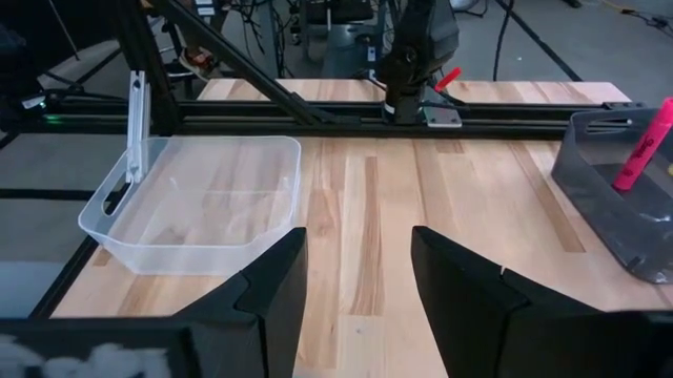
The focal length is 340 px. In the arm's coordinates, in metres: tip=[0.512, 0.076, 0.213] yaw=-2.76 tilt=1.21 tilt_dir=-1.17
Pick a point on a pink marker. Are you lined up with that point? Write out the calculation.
Pink marker: pixel (653, 137)
Spot straight below the gripper: below the image
Gap right in the image ≈ 0.340 m
Gap up in the image ≈ 0.253 m
Image right, in the arm's axes = (cos(yaw), sin(yaw)) = (cos(-2.76), sin(-2.76)) = (-0.928, -0.372)
Image up, in the arm's axes = (-sin(yaw), cos(yaw)) = (0.372, -0.928)
Move = gap right × image right + gap up × image up = 0.340 × (-0.928, -0.372) + 0.253 × (0.372, -0.928) = (-0.221, -0.361) m
Goal = tip + move = (0.512, 0.076) + (-0.221, -0.361) = (0.291, -0.285) m
Distance to move = √((-0.221)² + (-0.361)²) = 0.423 m
Lined up (within 0.02 m)? 0.423 ≥ 0.02, so no
